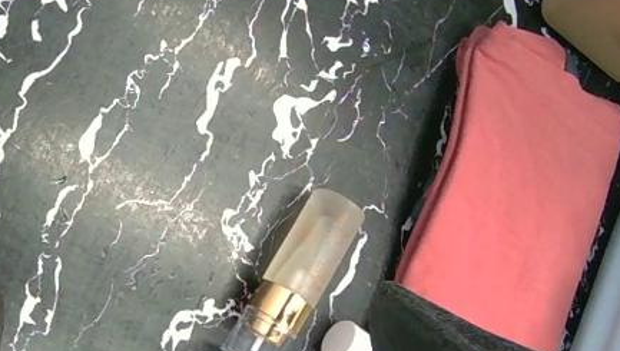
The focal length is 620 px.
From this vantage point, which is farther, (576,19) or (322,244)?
(576,19)

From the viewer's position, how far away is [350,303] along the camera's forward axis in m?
0.434

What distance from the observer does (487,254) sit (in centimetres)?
47.5

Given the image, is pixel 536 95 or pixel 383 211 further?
pixel 536 95

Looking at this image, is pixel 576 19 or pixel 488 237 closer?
pixel 488 237

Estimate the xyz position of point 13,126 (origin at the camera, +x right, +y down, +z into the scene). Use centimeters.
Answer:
(-15.8, -2.7, 31.0)

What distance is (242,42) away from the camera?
0.387 metres

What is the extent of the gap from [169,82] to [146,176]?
57mm

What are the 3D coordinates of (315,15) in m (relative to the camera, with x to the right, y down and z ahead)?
(0.002, -0.104, 0.417)

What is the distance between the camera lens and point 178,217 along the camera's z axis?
363 mm

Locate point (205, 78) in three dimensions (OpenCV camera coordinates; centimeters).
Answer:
(-6.4, -5.9, 37.3)

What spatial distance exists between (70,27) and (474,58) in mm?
278

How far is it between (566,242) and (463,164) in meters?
0.136

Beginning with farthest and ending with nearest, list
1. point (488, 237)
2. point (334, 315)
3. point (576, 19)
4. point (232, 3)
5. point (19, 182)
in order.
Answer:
point (576, 19), point (488, 237), point (334, 315), point (232, 3), point (19, 182)

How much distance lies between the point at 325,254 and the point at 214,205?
0.074 metres

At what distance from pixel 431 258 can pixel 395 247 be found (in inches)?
1.02

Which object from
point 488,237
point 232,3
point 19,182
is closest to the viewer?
point 19,182

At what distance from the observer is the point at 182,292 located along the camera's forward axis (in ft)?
1.196

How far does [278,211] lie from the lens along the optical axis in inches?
15.79

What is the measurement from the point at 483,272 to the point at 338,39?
7.80 inches

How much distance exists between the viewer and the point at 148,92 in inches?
13.88

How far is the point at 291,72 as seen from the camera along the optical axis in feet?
1.334

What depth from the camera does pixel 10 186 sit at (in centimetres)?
30.9
